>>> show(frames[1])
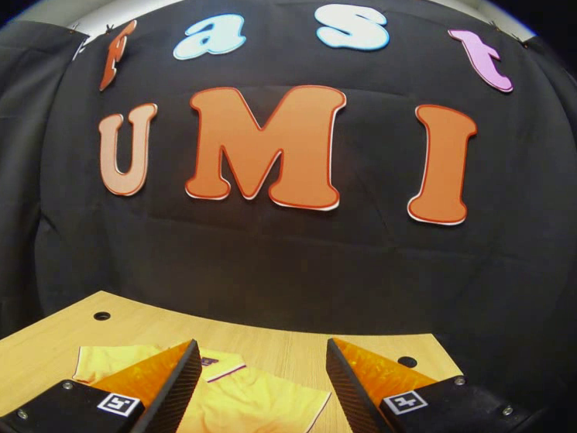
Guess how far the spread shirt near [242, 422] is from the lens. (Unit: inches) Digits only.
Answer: 10.3
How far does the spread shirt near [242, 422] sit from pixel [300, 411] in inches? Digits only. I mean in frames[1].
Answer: 4.4
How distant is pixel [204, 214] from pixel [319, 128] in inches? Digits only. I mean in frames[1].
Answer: 14.6
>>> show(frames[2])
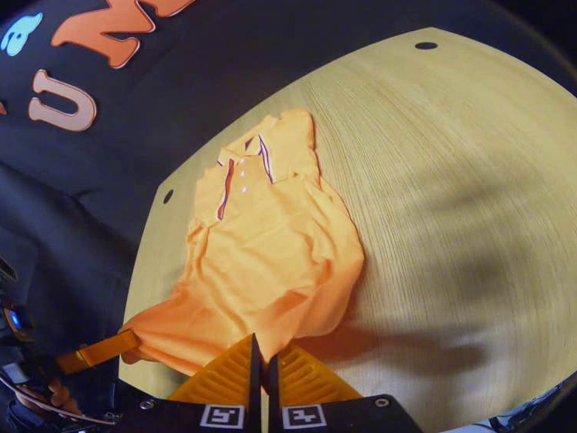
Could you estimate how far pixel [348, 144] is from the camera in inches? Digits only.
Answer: 13.3
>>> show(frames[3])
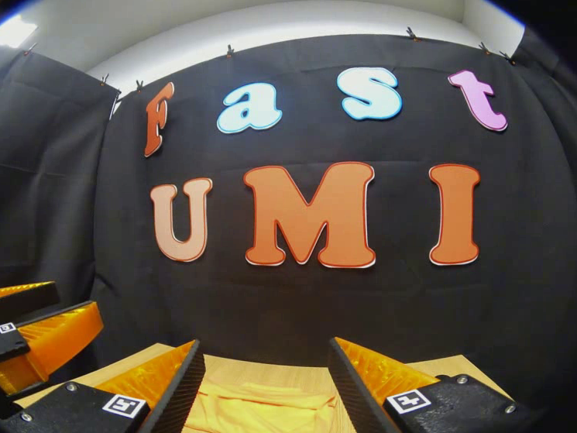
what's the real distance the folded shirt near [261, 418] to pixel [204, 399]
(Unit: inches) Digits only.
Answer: 6.2
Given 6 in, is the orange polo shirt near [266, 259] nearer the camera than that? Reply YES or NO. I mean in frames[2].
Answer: NO
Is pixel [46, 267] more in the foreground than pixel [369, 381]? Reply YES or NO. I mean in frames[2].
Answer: NO
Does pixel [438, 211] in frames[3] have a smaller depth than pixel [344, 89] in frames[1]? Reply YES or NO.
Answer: NO
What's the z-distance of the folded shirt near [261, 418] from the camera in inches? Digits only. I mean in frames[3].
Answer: 14.4
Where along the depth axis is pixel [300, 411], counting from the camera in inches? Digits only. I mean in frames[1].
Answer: 12.4
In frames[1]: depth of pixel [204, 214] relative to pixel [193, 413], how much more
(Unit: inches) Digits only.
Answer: 13.6
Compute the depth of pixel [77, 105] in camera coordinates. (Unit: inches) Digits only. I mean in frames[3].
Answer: 26.6
